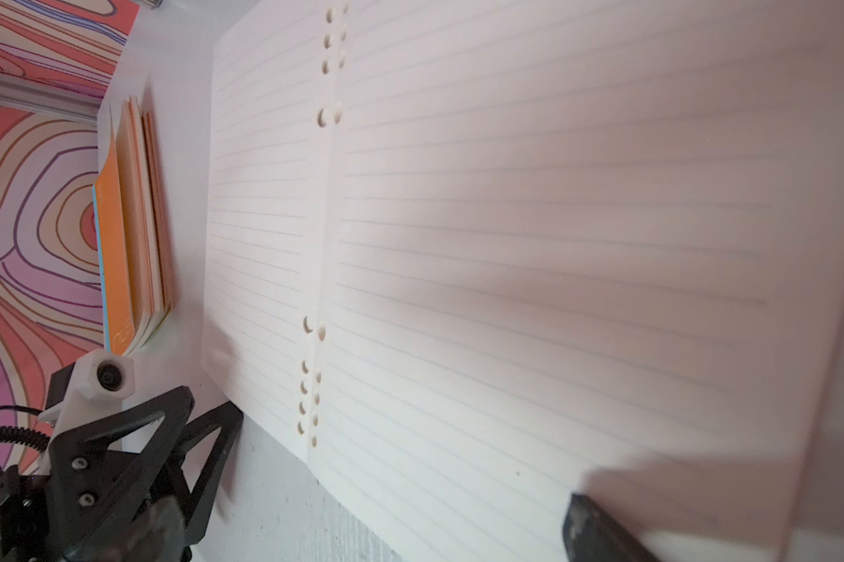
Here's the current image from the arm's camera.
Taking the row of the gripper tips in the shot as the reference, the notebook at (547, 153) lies above it.
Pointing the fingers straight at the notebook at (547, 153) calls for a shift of 0.041 m to the right and 0.073 m up.
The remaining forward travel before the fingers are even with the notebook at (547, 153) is 0.042 m.
